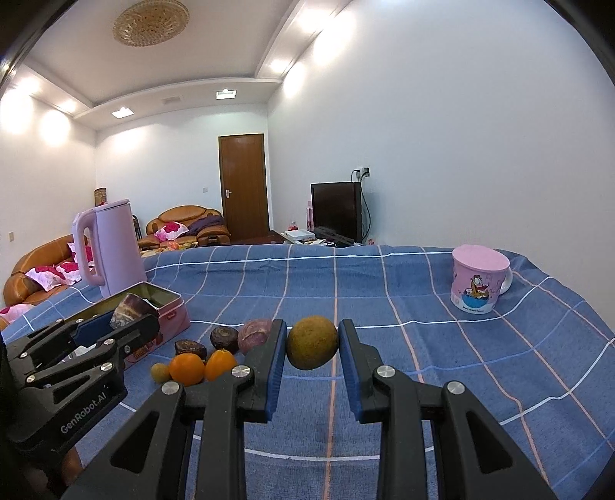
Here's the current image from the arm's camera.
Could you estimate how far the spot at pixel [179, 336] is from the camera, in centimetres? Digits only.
29.0
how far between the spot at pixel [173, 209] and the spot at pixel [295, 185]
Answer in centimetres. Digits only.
218.3
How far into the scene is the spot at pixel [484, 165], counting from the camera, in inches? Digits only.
31.2
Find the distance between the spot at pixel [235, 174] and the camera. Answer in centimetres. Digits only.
404.5
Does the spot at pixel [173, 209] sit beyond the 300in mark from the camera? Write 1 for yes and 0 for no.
0
